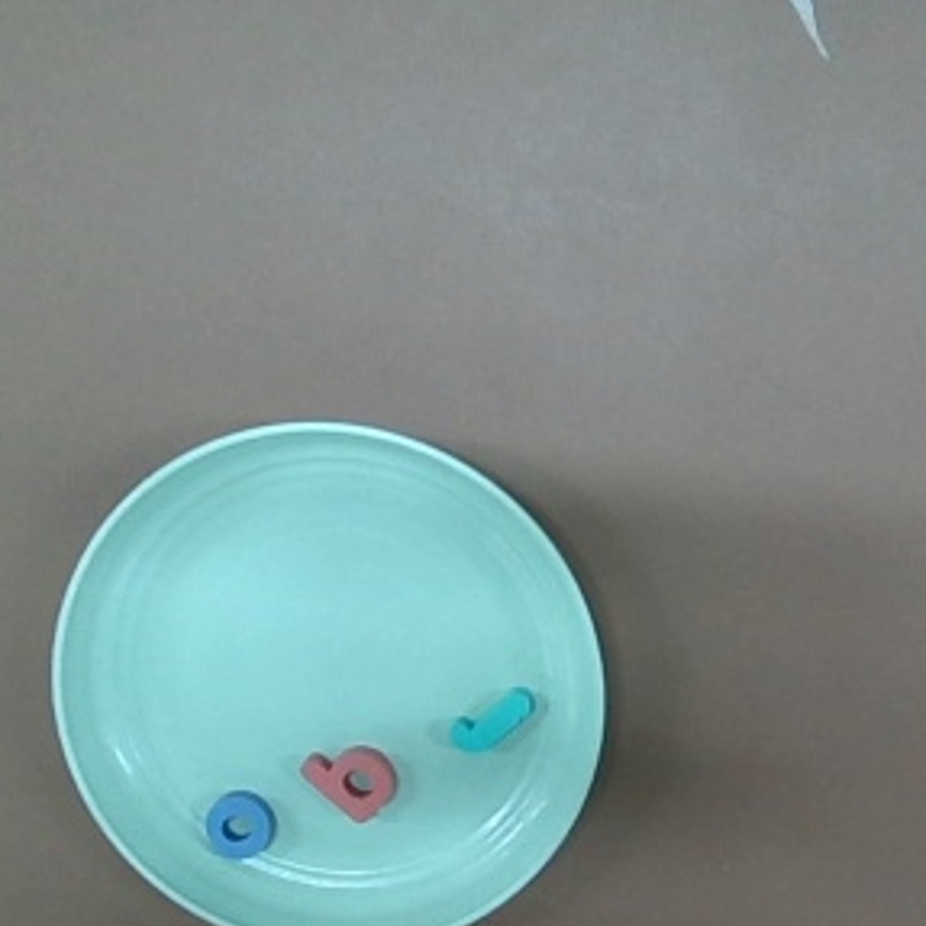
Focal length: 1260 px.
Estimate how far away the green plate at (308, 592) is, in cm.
44.8
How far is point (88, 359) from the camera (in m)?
0.447
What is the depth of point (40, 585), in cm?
46.7
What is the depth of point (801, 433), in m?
0.446
